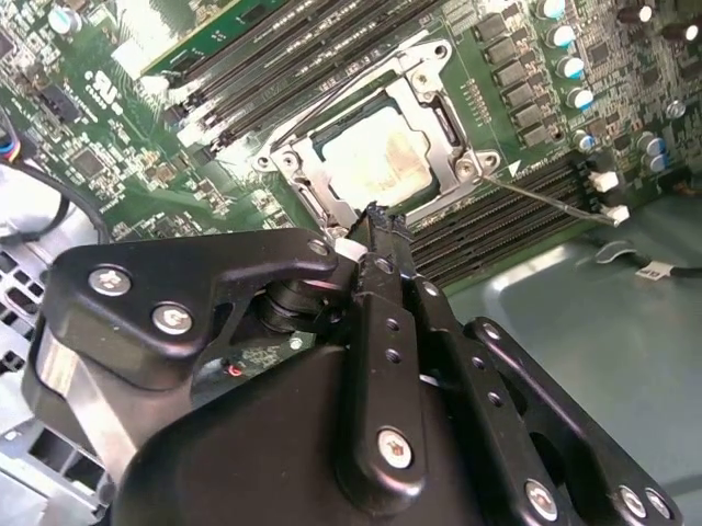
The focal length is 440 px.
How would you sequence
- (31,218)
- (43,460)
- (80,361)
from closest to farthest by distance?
(80,361), (43,460), (31,218)

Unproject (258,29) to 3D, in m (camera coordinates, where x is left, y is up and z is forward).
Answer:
(0.037, 0.095, 0.177)

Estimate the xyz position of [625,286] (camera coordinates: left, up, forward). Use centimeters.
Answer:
(-12.5, -1.2, 19.5)

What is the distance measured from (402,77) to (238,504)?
0.175 metres

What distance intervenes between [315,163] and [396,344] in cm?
13.5

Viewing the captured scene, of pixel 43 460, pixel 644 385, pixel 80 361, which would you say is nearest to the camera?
pixel 80 361

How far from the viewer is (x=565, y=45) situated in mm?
176

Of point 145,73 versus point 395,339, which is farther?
point 145,73

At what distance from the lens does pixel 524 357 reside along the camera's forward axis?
11.1cm

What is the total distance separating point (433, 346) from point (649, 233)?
0.550 ft

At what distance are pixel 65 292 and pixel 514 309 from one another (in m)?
0.203

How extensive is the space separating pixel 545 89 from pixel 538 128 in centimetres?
1.7

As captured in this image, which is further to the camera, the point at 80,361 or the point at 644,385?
the point at 644,385

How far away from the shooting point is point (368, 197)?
21.0cm

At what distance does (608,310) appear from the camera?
0.191 meters

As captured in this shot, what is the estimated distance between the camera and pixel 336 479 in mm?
61

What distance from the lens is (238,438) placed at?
0.060 m

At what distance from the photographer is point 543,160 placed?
20.9 centimetres

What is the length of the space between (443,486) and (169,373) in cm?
4.6

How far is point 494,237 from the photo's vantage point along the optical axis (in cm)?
22.8

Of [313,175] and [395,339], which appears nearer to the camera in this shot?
[395,339]

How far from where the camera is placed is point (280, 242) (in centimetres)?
10.5

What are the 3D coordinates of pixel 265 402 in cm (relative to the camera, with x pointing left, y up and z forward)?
(1.3, -2.2, 6.8)
